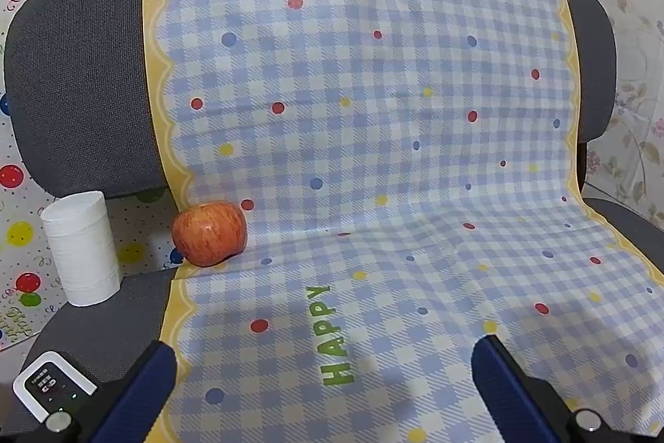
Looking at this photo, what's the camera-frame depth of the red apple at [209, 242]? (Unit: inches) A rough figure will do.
Close to 15 in.
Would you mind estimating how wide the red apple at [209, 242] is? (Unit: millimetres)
I'd say 81 mm.
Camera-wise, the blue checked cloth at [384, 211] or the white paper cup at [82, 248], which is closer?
Pretty sure it's the white paper cup.
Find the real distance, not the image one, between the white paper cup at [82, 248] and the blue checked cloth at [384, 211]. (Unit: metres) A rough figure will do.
Around 0.36 m.
